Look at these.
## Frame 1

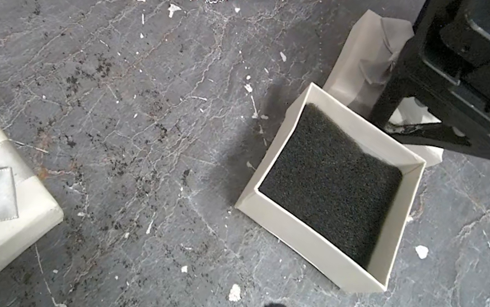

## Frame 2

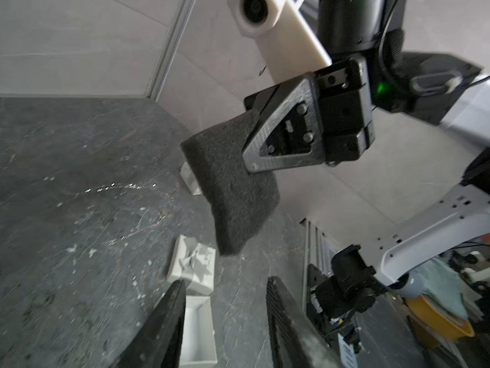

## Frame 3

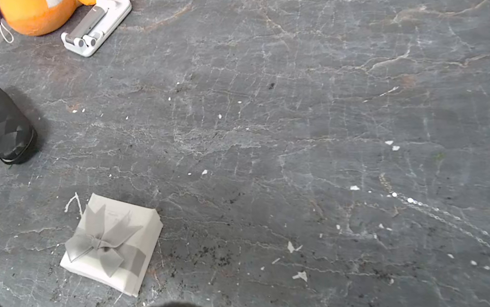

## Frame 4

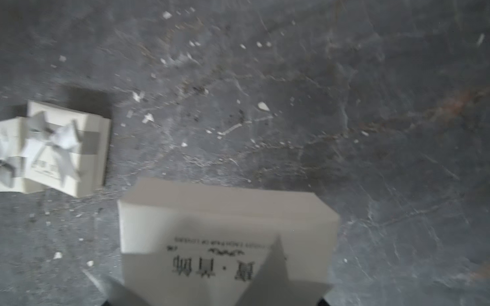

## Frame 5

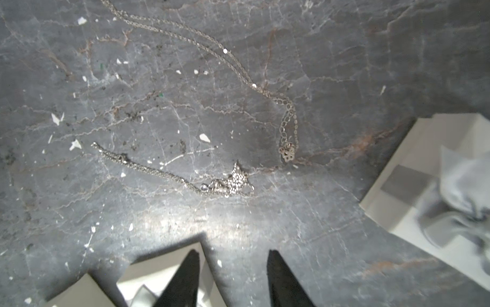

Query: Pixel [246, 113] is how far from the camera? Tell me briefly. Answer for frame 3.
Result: Pixel [246, 113] is at a depth of 38 cm.
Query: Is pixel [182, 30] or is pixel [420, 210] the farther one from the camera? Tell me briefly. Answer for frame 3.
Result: Of the pair pixel [182, 30] and pixel [420, 210], the one farther out is pixel [182, 30].
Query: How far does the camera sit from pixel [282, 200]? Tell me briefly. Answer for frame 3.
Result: Pixel [282, 200] sits 32 cm from the camera.
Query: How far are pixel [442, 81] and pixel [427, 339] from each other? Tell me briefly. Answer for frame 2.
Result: The 3D distance between pixel [442, 81] and pixel [427, 339] comes to 72 cm.
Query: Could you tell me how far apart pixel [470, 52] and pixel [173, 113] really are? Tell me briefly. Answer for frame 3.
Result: The estimated distance from pixel [173, 113] to pixel [470, 52] is 29 cm.
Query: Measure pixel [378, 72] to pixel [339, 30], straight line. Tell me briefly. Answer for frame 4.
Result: Pixel [378, 72] and pixel [339, 30] sit about 4 cm from each other.
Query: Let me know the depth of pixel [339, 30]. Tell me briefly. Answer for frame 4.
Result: Relative to the camera, pixel [339, 30] sits at a depth of 18 cm.
